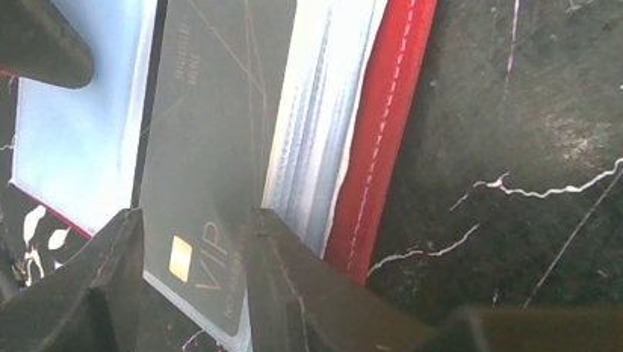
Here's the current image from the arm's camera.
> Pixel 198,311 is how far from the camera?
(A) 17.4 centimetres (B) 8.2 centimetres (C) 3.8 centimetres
(A) 17.4 centimetres
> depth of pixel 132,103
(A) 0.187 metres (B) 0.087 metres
(A) 0.187 metres
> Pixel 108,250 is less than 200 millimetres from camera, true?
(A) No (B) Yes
(B) Yes
